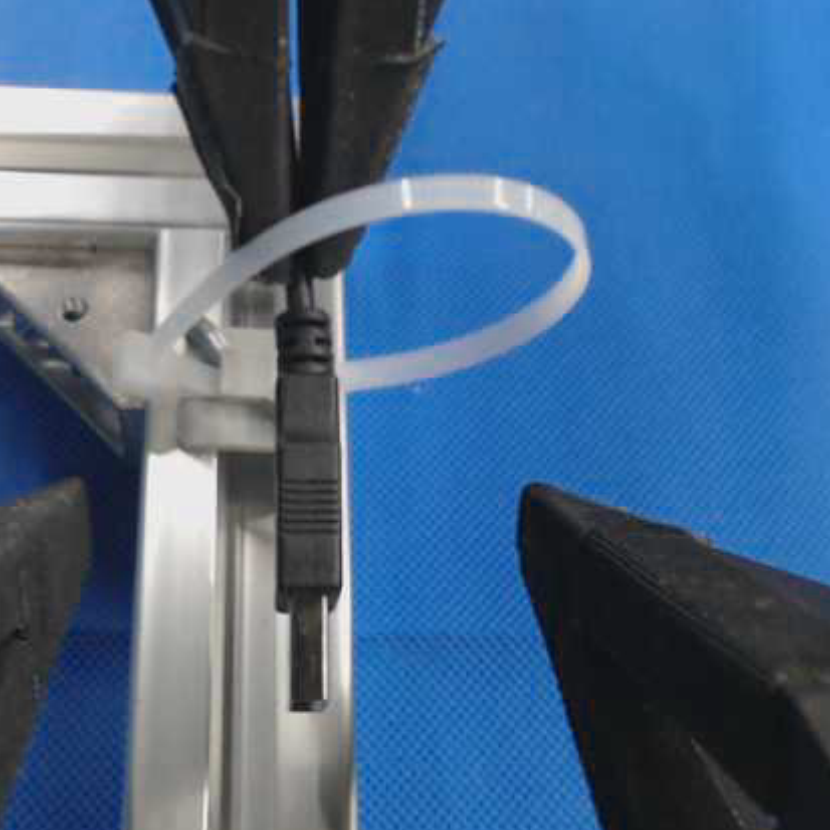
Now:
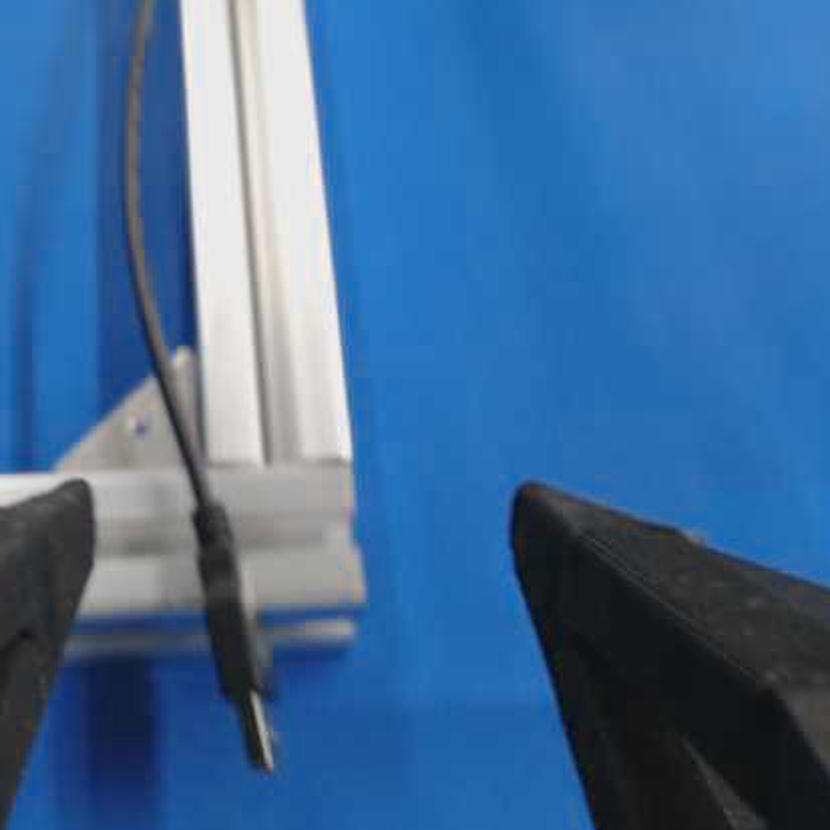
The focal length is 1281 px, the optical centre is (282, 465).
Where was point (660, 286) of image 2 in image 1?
out of view
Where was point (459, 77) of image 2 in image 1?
out of view
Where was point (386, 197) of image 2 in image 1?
out of view
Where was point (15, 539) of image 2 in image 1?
on the gripper
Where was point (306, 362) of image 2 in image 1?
out of view
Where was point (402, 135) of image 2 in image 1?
out of view
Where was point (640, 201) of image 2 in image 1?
out of view
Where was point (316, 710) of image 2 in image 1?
out of view
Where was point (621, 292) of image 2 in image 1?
out of view
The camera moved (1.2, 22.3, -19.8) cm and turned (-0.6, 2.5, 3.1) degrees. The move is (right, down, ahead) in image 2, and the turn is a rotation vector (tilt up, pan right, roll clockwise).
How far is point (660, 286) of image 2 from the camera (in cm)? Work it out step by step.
Same point in image 1: out of view, so can't triangulate
Depth by eye ≈ 32.3 cm
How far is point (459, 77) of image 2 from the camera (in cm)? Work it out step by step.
Same point in image 1: out of view, so can't triangulate
Depth by eye ≈ 35.2 cm
